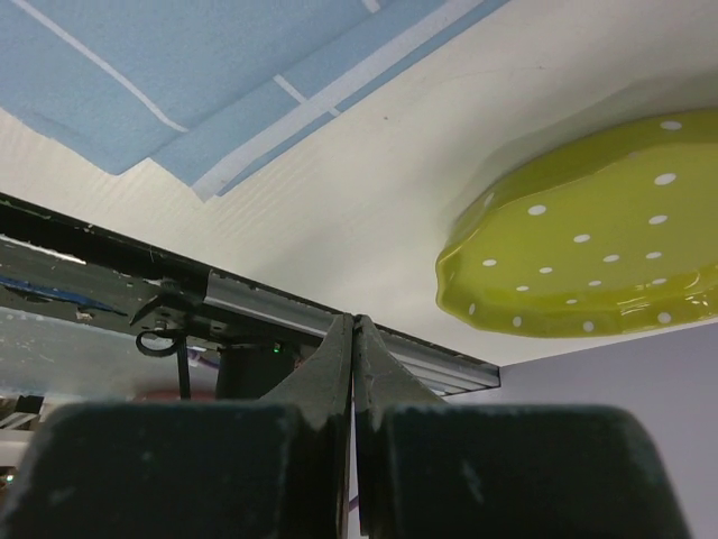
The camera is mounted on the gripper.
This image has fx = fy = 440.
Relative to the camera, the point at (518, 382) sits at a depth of 52.7 cm.
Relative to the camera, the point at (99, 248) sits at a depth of 26.4 cm.
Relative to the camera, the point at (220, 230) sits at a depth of 23.0 cm.
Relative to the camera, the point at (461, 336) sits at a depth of 37.8 cm.
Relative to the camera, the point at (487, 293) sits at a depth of 27.2 cm.
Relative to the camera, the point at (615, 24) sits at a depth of 12.6 cm.
